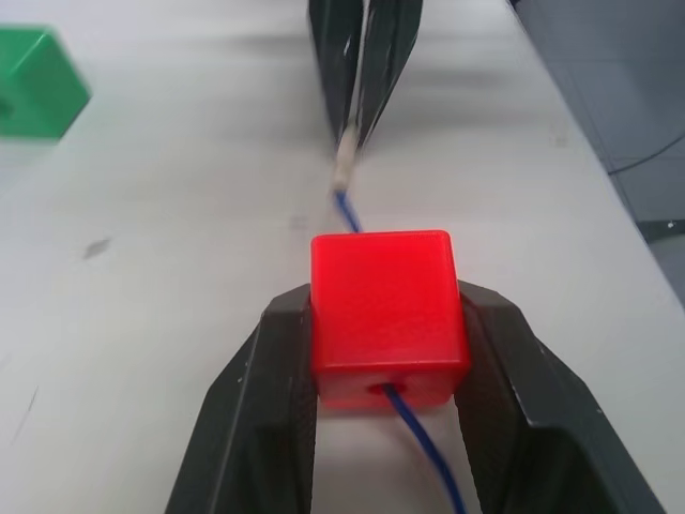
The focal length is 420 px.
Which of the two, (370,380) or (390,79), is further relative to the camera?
(390,79)

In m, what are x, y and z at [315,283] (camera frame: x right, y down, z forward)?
(-0.005, 0.005, 0.085)

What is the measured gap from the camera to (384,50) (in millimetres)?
126

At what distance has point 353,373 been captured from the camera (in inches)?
2.99

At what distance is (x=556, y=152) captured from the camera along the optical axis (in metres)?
0.150

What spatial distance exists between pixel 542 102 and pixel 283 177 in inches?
4.22

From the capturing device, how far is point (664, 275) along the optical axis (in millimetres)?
120

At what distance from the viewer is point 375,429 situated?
0.316 feet

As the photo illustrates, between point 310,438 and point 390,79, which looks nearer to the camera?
point 310,438

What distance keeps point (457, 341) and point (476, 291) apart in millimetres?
14

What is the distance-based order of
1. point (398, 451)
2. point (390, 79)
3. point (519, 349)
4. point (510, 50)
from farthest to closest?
point (510, 50), point (390, 79), point (398, 451), point (519, 349)

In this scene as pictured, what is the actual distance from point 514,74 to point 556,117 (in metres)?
0.029

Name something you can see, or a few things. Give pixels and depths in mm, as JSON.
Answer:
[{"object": "red block", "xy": [387, 314], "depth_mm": 80}]

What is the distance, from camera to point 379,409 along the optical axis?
9.7 cm

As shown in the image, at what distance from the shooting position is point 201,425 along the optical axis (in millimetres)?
62

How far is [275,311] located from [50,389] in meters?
0.071

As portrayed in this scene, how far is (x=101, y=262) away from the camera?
0.127m

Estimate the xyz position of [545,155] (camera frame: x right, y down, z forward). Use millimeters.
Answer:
(73, -36, 149)
